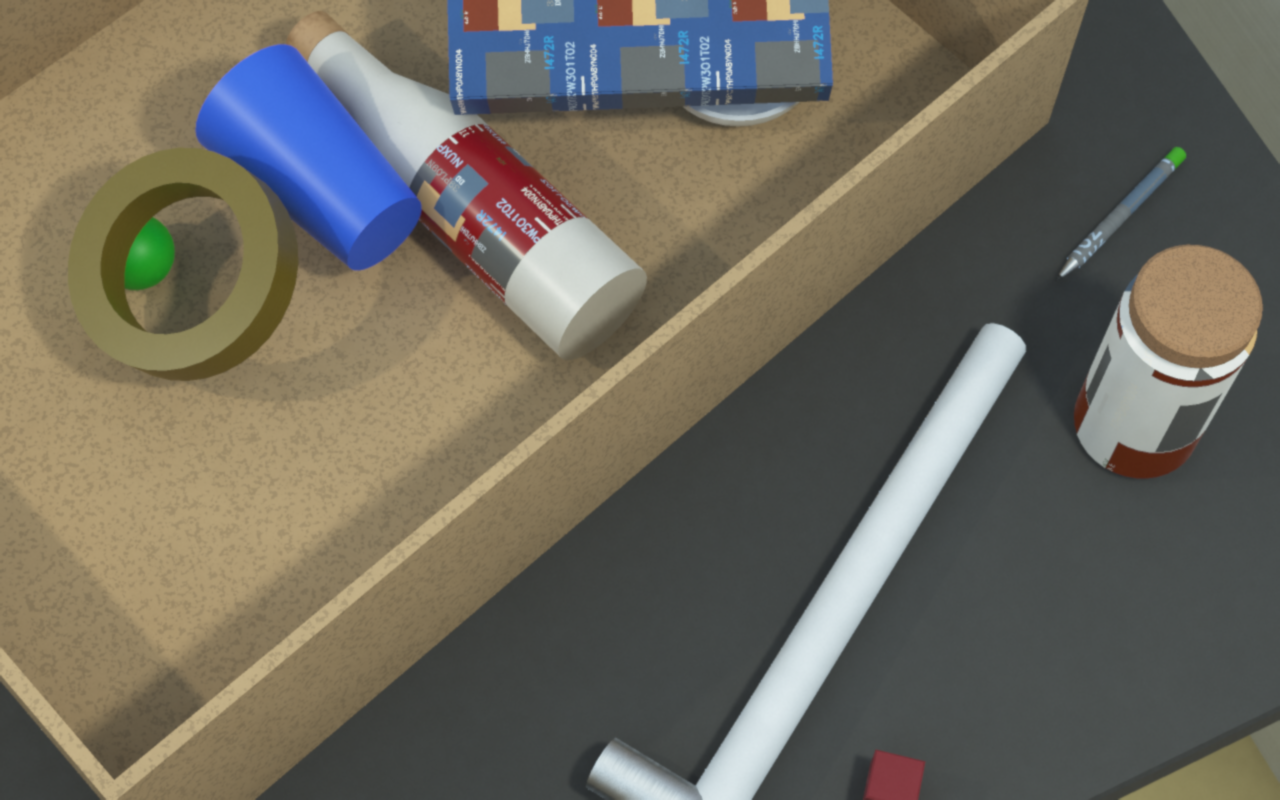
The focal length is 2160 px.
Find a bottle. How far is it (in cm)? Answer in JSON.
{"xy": [482, 198], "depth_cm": 107.5}
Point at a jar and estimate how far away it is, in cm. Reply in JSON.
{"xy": [1167, 360], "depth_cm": 97.1}
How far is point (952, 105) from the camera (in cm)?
103.4
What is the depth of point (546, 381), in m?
1.096
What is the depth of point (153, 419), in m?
1.084
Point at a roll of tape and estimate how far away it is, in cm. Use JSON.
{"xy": [119, 232], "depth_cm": 106.7}
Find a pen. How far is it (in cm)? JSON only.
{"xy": [1123, 211], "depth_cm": 113.8}
